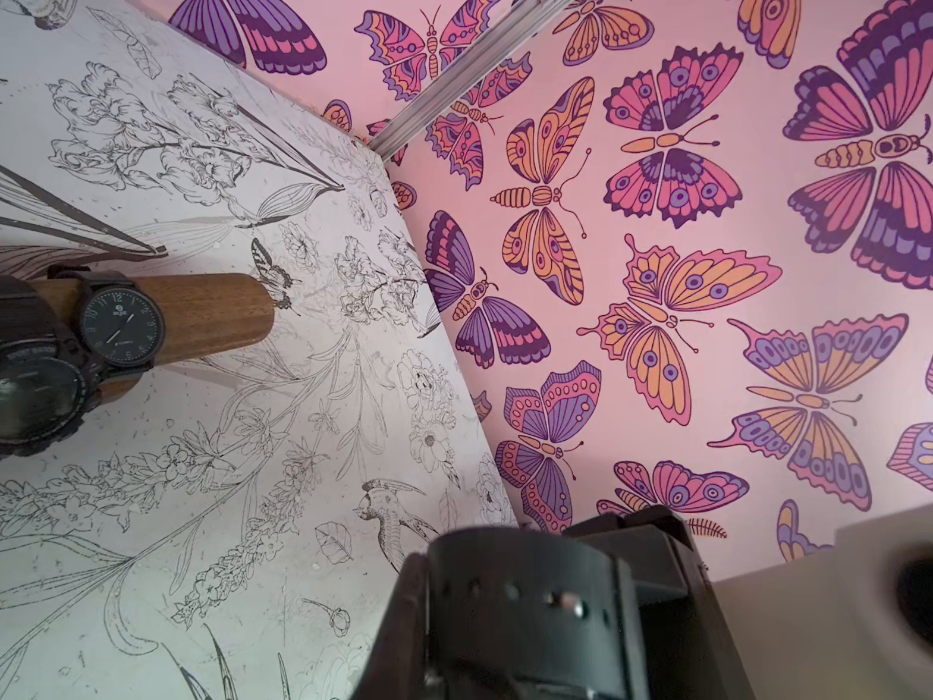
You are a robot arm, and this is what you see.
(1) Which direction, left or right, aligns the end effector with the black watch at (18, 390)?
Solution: Left
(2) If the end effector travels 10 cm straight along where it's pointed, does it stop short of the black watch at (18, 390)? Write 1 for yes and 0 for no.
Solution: 0
